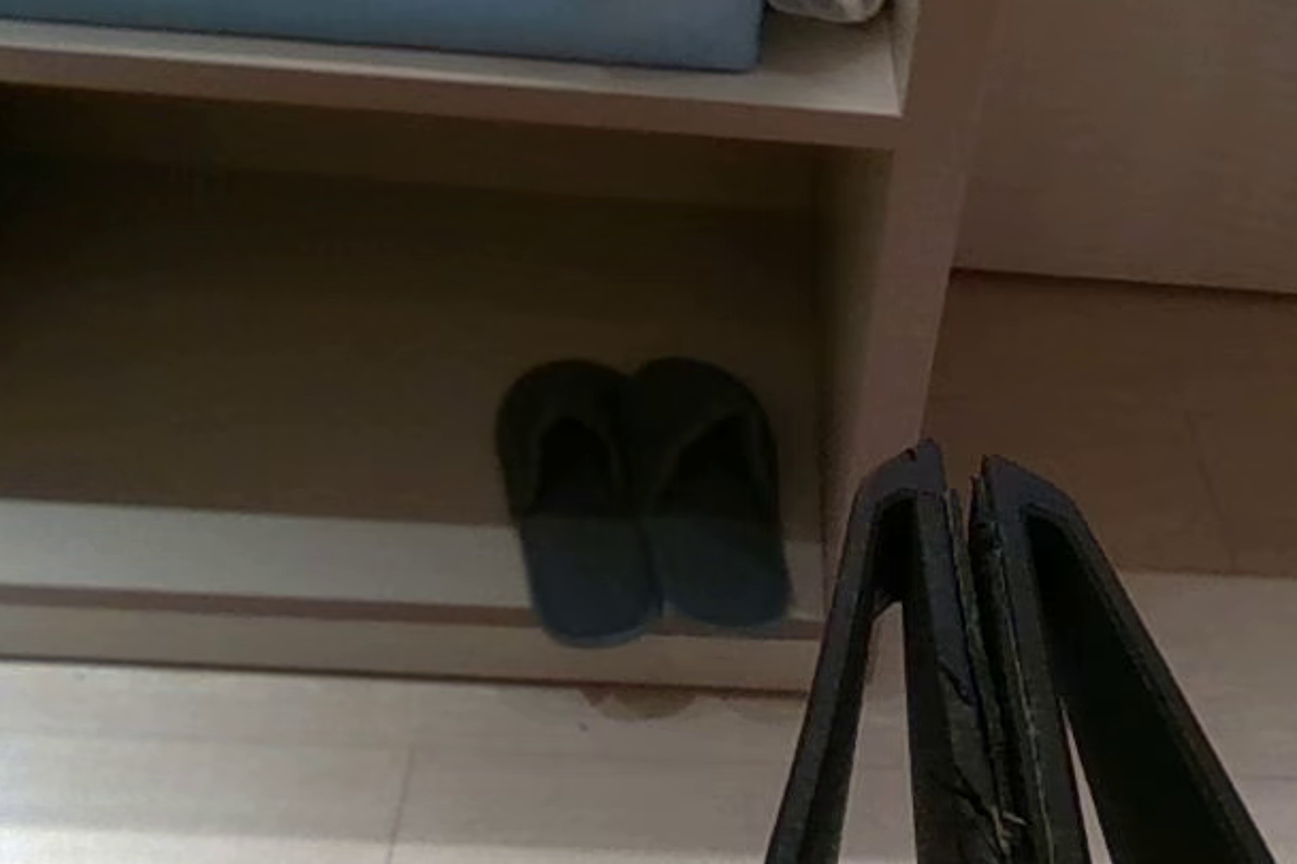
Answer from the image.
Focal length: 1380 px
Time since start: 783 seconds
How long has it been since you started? 783 seconds
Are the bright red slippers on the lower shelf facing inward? The slippers on the lower shelf are dark, not bright red, though their toes do point inward.
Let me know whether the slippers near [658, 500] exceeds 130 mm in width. yes
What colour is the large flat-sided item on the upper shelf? It is blue.
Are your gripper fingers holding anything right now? No, my gripper fingers are not holding anything.
